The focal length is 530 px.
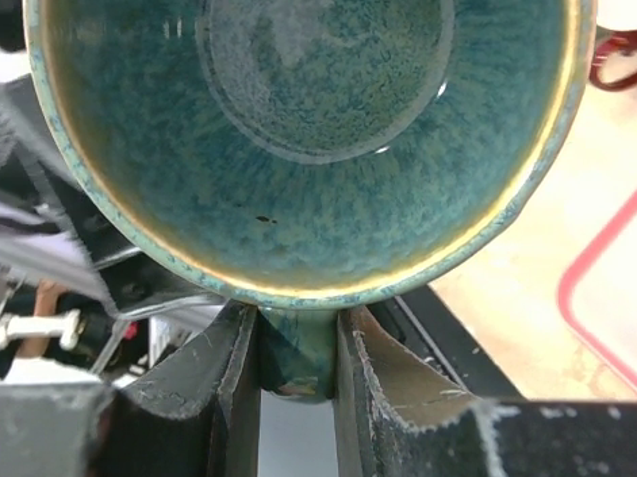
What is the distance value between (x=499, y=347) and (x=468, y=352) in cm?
3.5

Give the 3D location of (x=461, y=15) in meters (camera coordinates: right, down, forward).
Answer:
(0.033, -0.052, 0.124)

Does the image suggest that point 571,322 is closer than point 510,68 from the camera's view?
No

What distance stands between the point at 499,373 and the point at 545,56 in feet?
1.262

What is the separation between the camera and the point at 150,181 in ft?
0.383

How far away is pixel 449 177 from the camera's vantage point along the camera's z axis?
0.391 ft

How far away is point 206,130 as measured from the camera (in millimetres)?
131

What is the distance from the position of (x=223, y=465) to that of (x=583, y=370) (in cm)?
38.3

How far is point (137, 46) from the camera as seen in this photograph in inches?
4.62

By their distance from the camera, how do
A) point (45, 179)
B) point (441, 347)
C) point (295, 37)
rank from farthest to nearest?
point (441, 347) > point (45, 179) > point (295, 37)

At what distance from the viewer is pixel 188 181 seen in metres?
0.123

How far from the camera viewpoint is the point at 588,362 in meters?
0.382

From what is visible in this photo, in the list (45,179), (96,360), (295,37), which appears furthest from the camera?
(96,360)

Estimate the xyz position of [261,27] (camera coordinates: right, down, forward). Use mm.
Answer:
(-14, -53, 133)

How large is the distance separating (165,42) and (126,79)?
15 millimetres

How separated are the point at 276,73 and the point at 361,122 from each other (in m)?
0.025

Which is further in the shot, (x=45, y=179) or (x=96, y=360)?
(x=96, y=360)

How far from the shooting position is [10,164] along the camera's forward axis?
26.3cm

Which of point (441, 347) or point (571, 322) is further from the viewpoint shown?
point (441, 347)

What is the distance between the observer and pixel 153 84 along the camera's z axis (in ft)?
0.401

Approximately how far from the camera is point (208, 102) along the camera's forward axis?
5.23 inches

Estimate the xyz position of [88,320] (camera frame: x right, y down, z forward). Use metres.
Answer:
(-0.679, 0.243, 1.550)
